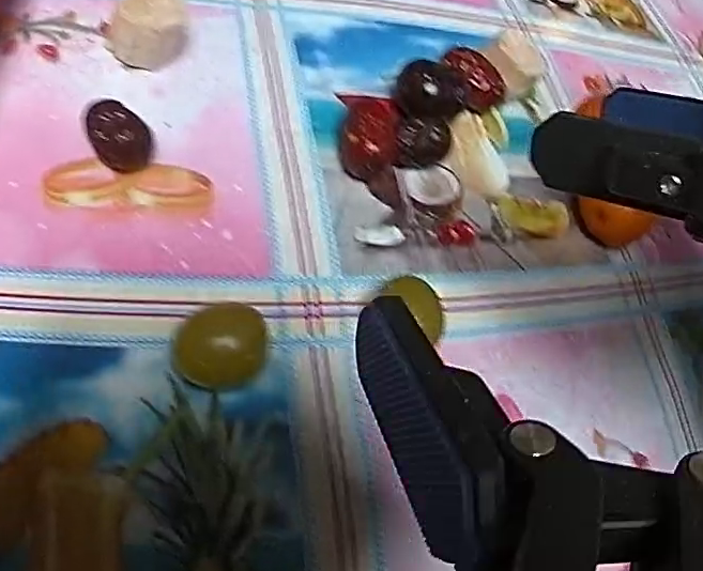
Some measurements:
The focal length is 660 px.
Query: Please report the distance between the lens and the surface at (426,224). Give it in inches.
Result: about 9.3 inches
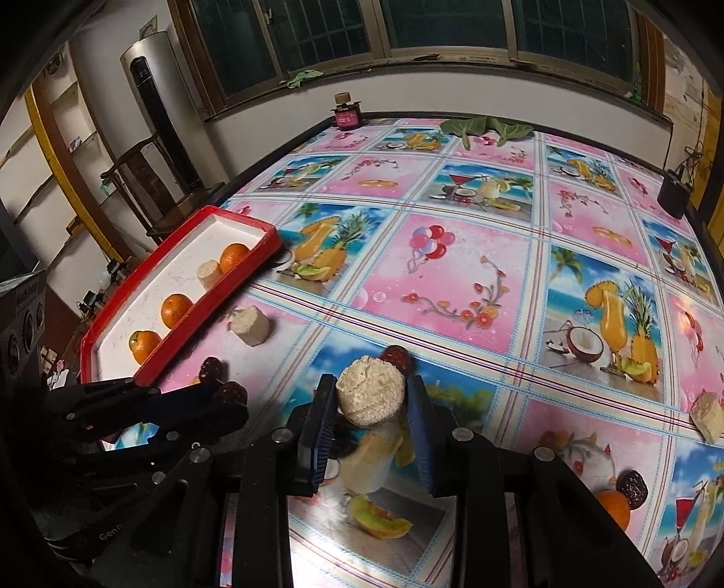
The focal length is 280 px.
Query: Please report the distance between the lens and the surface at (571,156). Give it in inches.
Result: about 12.7 inches
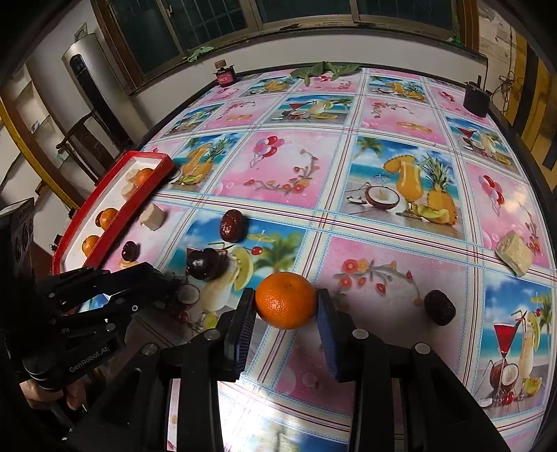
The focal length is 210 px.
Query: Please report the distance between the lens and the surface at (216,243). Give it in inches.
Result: about 7.8 inches
